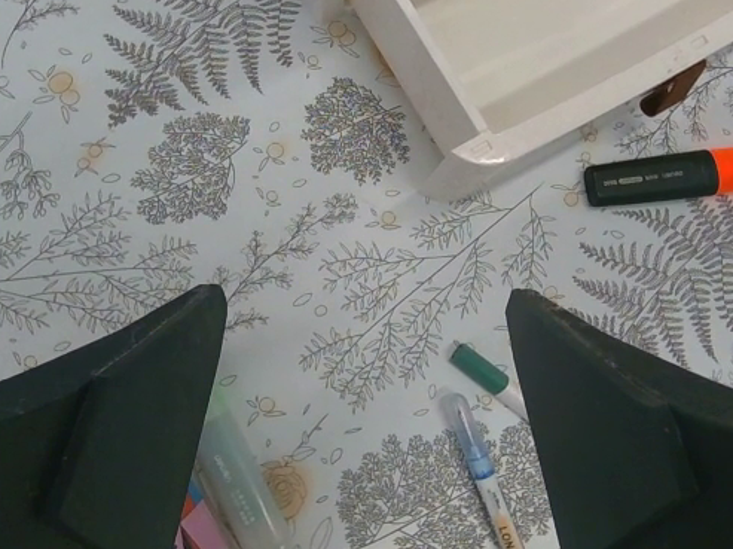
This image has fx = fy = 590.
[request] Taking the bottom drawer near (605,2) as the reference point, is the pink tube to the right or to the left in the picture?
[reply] left
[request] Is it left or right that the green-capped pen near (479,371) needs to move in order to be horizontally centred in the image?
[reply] left
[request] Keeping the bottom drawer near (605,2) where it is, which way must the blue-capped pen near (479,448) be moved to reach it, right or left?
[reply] right
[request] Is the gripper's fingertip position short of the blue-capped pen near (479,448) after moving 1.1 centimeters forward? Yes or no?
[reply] yes
